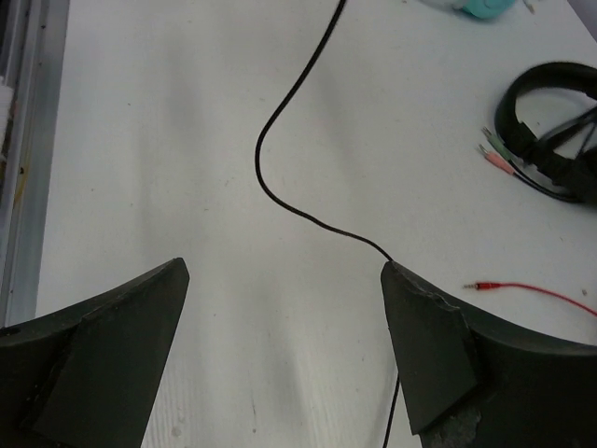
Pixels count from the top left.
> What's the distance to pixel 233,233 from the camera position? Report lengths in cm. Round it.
32 centimeters.
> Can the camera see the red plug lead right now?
Yes.
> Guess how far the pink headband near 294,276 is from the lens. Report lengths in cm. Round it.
Pink headband not found.
